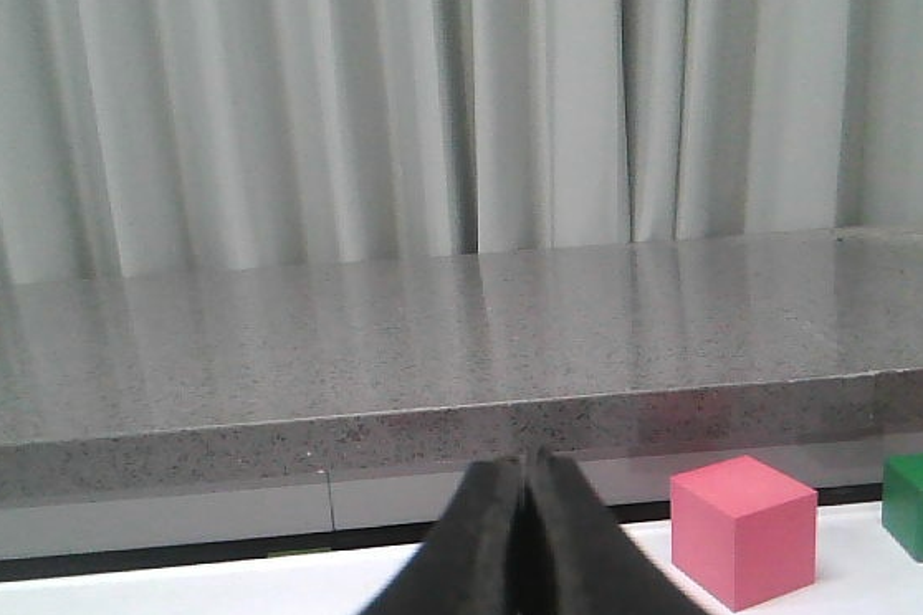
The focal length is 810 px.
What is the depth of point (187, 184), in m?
1.143
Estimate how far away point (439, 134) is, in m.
1.111
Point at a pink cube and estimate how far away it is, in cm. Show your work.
Pixel: (741, 516)
Edges: (742, 457), (746, 607)
Span in pixels = sqrt((746 - 742)^2 + (607 - 457)^2) = 150 px
True span: about 9.0 cm
Distance = focal length * true span / span in pixels = 810 * 9.0 / 150 = 48.6 cm
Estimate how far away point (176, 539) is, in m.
0.543
